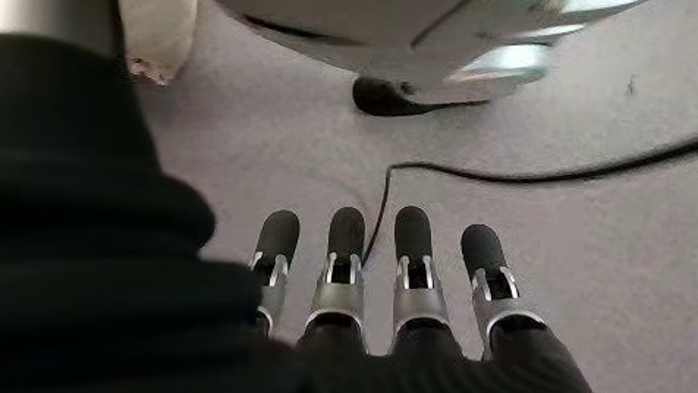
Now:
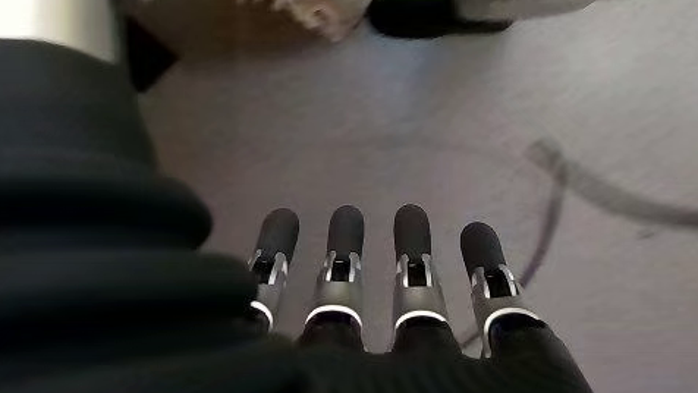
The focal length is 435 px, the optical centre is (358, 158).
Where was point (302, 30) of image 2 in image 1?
[131, 78]
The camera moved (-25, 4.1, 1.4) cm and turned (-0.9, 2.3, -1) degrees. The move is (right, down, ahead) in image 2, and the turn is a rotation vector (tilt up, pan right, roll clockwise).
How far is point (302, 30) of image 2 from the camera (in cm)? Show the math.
In image 1: (131, 78)
Lens distortion: small
Without the rotation = (131, 78) rotated by (0.9, -2.3, 1) degrees = (109, 65)
Parallax in x = 109 - 302 = -193 px
Pixels from centre = 109 - 358 = -249 px
Depth = (focal length · move right - pixels from centre · move ahead) / parallax = (435 · (-25) - (-249) · 1.4) / (-193) = (-10875 - (-348.6)) / (-193) = -10526.4 / (-193) = 54.5 cm
